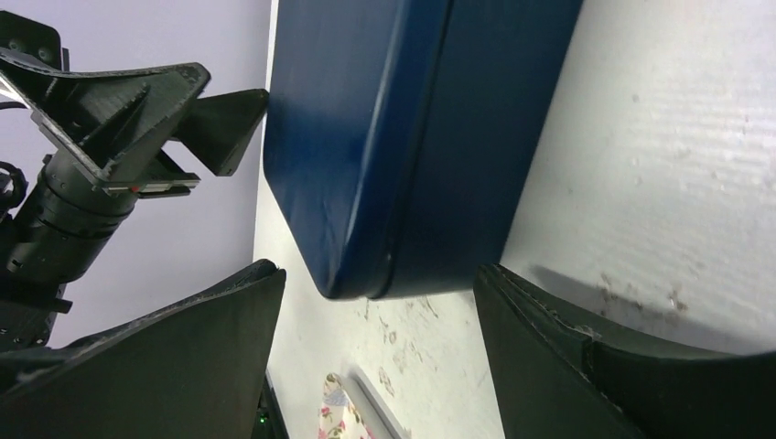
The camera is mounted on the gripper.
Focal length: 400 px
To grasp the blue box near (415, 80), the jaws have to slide right.
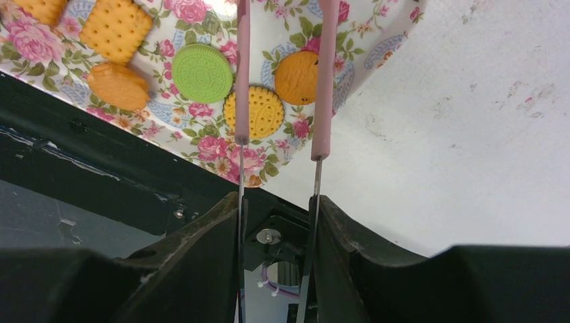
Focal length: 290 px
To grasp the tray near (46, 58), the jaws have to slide left.
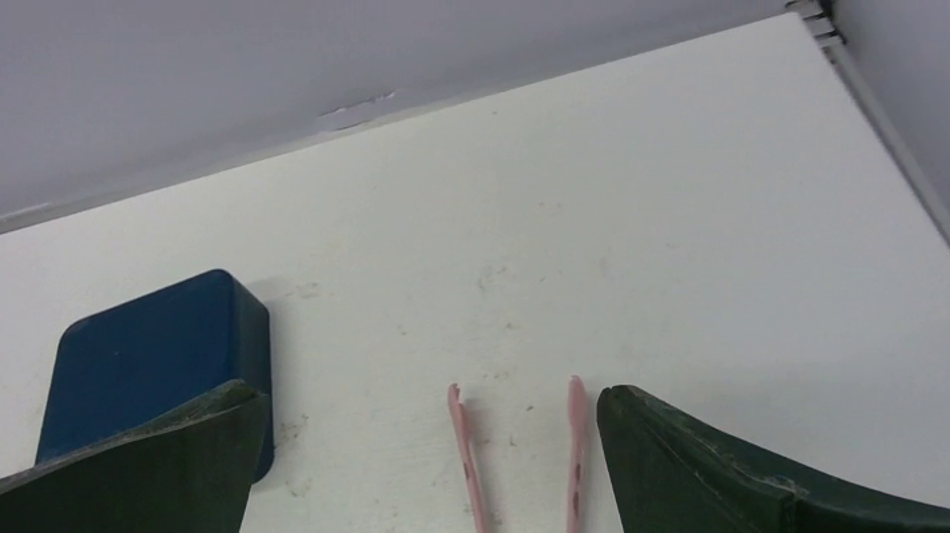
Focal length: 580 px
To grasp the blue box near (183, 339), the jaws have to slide left.
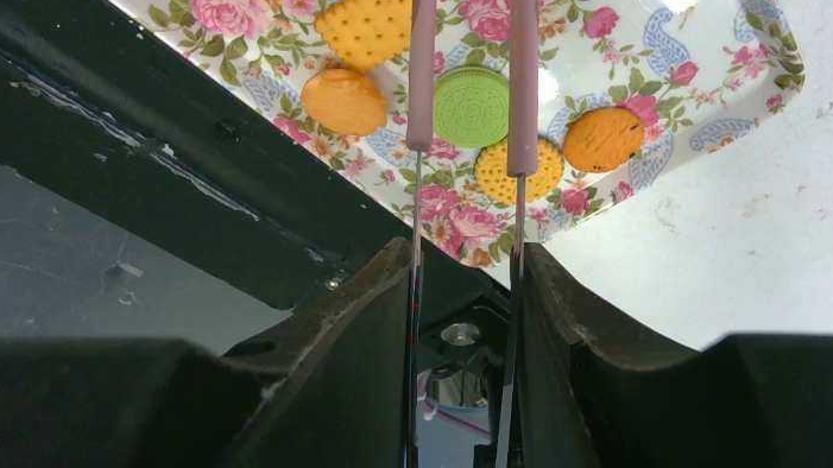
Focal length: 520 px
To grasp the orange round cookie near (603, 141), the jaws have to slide right.
